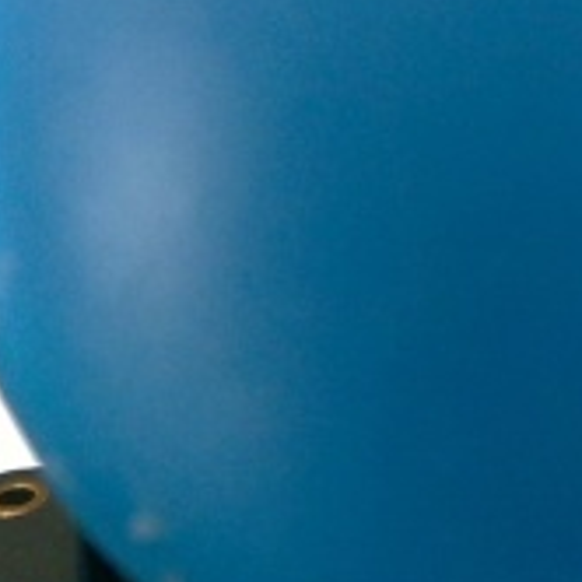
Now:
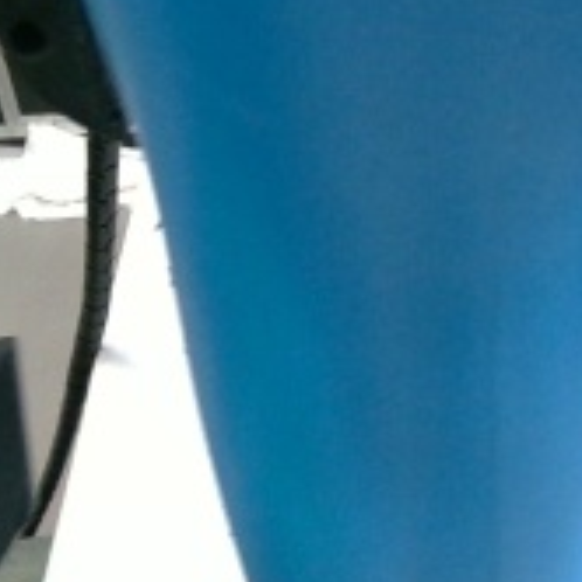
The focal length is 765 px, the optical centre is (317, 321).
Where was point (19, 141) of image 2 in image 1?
out of view
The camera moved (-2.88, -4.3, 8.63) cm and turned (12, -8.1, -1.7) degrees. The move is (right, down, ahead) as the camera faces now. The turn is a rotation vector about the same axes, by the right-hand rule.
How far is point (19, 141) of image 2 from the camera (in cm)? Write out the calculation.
Same point in image 1: out of view, so can't triangulate
Estimated depth ≈ 186.9 cm
